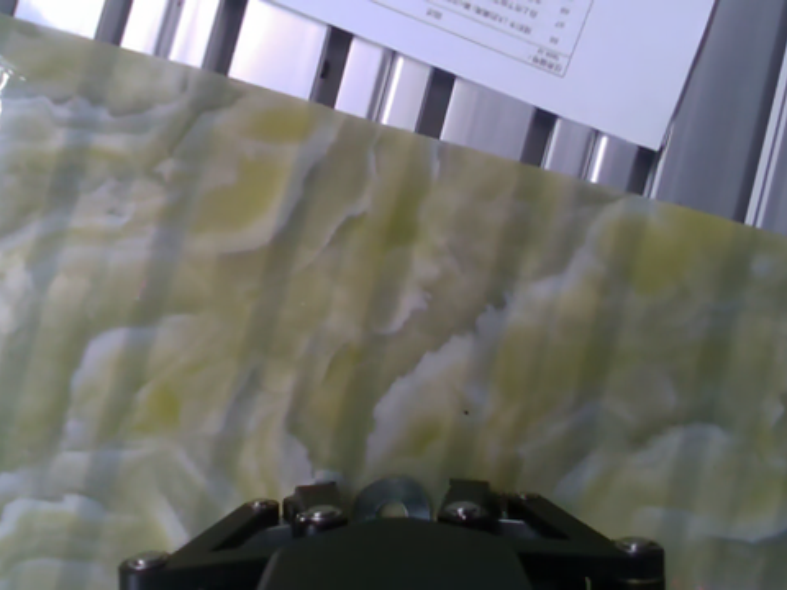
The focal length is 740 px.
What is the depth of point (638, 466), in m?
0.264
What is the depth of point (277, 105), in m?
0.265
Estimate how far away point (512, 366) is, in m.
0.264
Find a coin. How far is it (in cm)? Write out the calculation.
Location: (394, 494)
Edges: (355, 500), (429, 497)
Apparent size = √((429 − 355)² + (500 − 497)²) = 74 px
Real size ≈ 2.6 cm
Depth = focal length × real size ÷ apparent size = 740 × 2.6 ÷ 74 = 26.0 cm
